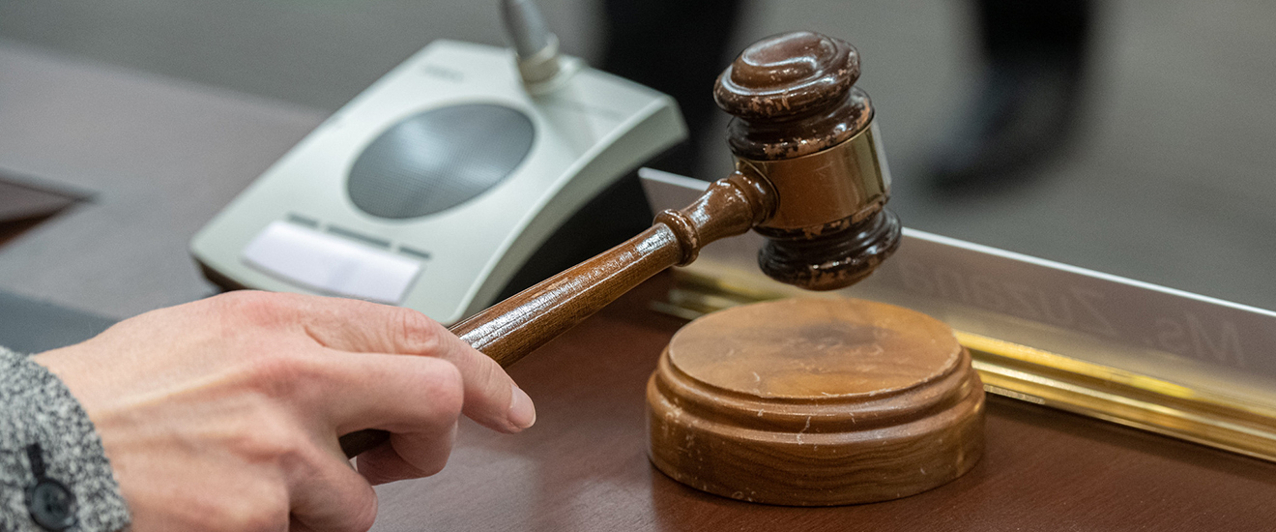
Query: Could you estimate how far the gavel handle is from the camera? Answer in centimeters.
Result: Approximately 52.0 cm.
Query: Any idea how far the gavel handle at x=605, y=280 is from the gavel at x=766, y=192? Answer in centimeters.
Result: Approximately 6.9 cm.
Query: Measure how far the round wooden sound block at x=816, y=403 and the spot at pixel x=844, y=366 are from each other. Answer in centimeters.
Result: Approximately 2.7 cm.
Query: Is the gavel at x=766, y=192 in excess of 39 cm from the lens?
Result: Yes.
Query: how far apart the spot at pixel x=815, y=108 and the spot at pixel x=826, y=213
Answer in centimeters.
Result: Approximately 3.7 cm.
Query: Say the depth of the round wooden sound block at x=816, y=403. Answer in centimeters.
Result: Approximately 52.8 cm.
